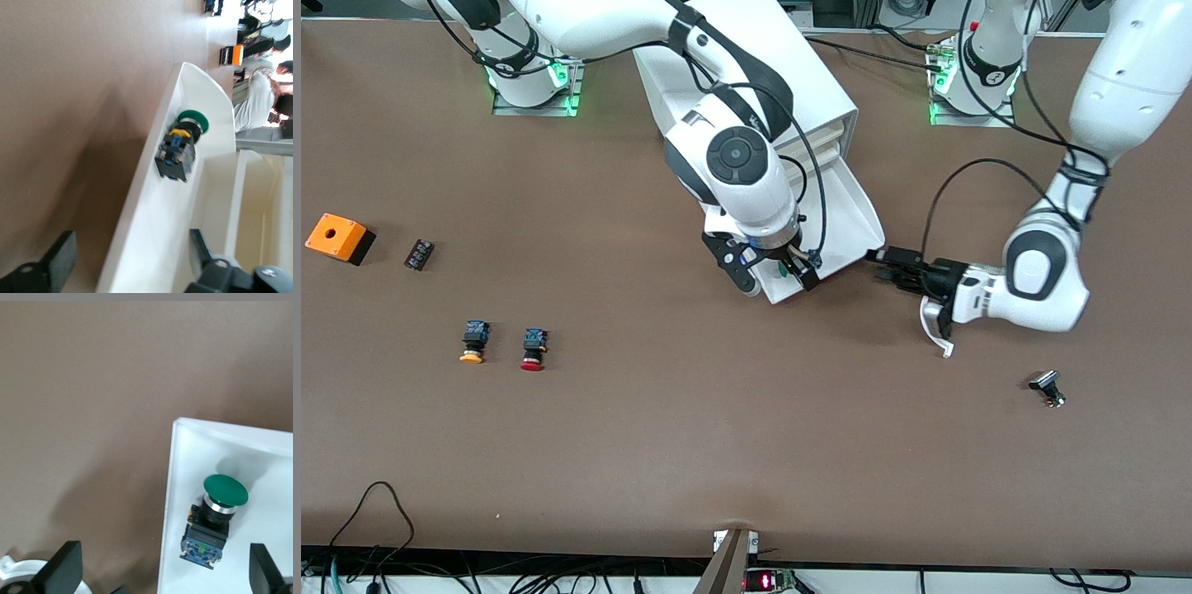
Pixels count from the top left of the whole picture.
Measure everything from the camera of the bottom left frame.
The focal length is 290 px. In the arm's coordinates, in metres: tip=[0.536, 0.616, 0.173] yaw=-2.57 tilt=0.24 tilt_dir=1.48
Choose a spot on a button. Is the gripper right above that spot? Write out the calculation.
Button: pixel (215, 516)
Spot straight below the gripper: (188, 483)
Error right in the image ≈ 0.024 m
Error up in the image ≈ -0.022 m
Image right, in the arm's axes = (cos(yaw), sin(yaw)) = (cos(-2.57), sin(-2.57)) = (-0.841, -0.541)
Image up, in the arm's axes = (-sin(yaw), cos(yaw)) = (0.541, -0.841)
Move = error right · image right + error up · image up = 0.024 · (-0.841, -0.541) + (-0.022) · (0.541, -0.841) = (-0.032, 0.006) m
Target = tip + move = (0.536, 0.616) + (-0.032, 0.006) = (0.504, 0.622) m
Distance to move = √((-0.032)² + 0.006²) = 0.033 m
Lined up (within 0.02 m)? 0.033 ≥ 0.02, so no
